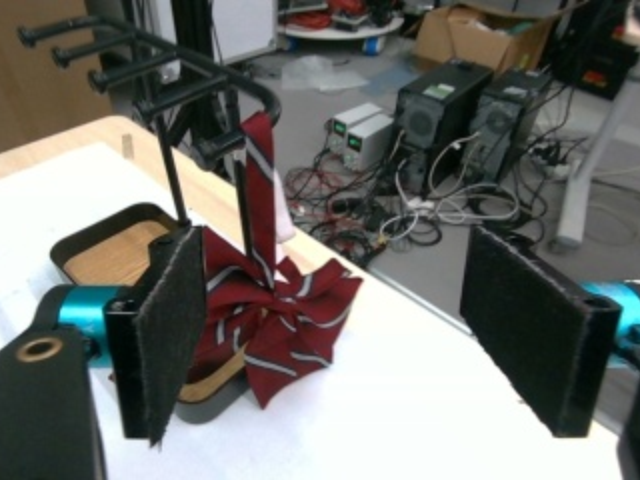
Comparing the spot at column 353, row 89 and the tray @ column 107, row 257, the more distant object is the spot at column 353, row 89.
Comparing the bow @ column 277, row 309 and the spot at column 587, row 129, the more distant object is the spot at column 587, row 129.
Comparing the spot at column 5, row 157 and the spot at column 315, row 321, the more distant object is the spot at column 5, row 157.
